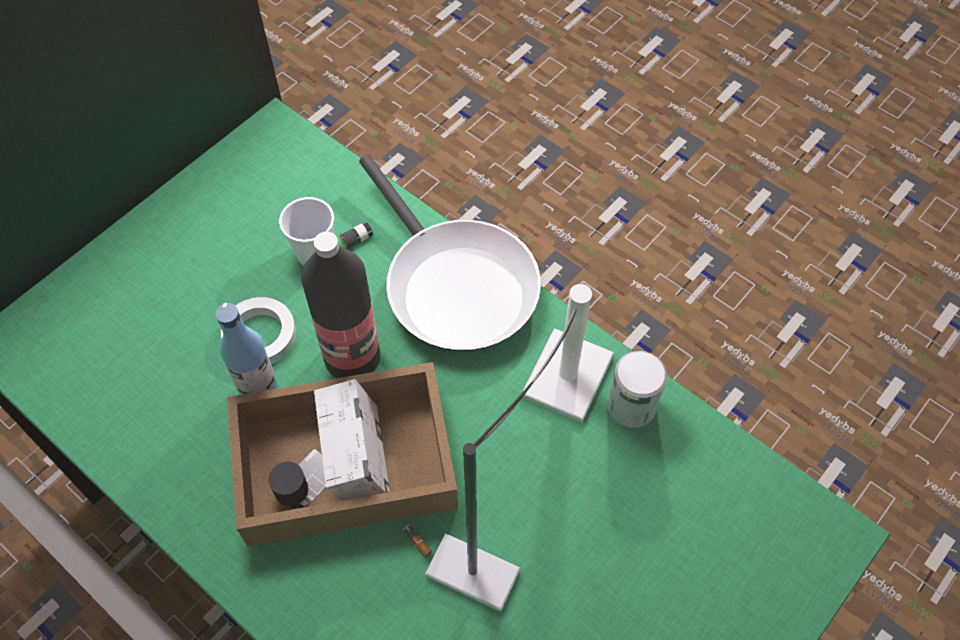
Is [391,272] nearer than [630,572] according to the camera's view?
No

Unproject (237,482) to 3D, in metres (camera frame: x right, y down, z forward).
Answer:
(-0.332, 0.223, 1.398)

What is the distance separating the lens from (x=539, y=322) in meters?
1.612

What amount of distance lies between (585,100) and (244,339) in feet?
5.284

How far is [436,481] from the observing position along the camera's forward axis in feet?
4.837

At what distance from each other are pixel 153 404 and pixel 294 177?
1.531ft

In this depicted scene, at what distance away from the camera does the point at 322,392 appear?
143.7 centimetres

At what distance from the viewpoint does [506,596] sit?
4.524ft

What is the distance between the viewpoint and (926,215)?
255.8 cm

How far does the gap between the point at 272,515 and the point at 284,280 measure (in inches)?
17.01

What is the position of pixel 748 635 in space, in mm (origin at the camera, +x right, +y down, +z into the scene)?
(360, 423, 1366)

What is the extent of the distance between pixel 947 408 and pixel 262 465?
1.583 m

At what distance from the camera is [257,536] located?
1402 millimetres

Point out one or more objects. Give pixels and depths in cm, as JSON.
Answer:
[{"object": "bottle", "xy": [341, 308], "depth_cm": 137.6}, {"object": "cylinder", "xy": [288, 483], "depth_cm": 142.3}]

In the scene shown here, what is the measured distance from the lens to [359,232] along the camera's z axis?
5.482ft

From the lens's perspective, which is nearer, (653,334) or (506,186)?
(653,334)

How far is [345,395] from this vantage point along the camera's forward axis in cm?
142.7

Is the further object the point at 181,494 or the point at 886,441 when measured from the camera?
the point at 886,441
